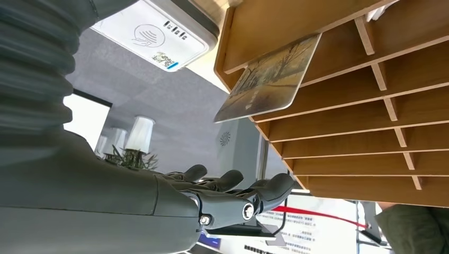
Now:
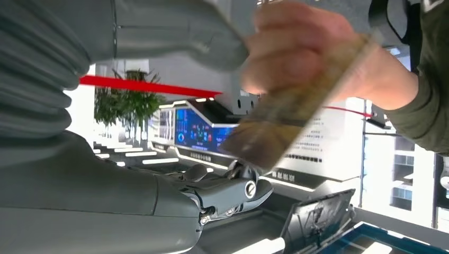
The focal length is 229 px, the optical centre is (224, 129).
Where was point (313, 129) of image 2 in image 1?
[304, 230]
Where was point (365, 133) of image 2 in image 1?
[359, 242]
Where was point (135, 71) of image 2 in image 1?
[134, 150]
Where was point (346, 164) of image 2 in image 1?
out of view
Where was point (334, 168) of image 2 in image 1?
out of view
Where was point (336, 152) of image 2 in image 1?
out of view
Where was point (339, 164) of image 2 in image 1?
out of view
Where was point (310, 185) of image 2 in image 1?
out of view
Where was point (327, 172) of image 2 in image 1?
out of view
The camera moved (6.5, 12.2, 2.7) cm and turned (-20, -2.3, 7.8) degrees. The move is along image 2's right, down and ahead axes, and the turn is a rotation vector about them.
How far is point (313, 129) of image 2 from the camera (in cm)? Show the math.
Match in image 1: (304, 230)
Lens distortion: small
Without the rotation = (304, 230) rotated by (20, 2.3, -7.8) degrees = (315, 134)
Shift in y = 134 - 129 = 5 px, too small to triangulate
Depth by eye ≈ 534.4 cm
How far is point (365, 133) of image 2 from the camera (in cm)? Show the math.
Match in image 1: (359, 242)
Lens distortion: small
Without the rotation = (359, 242) rotated by (20, 2.3, -7.8) degrees = (367, 138)
Shift in y = 138 - 133 = 5 px, too small to triangulate
Depth by eye ≈ 538.3 cm
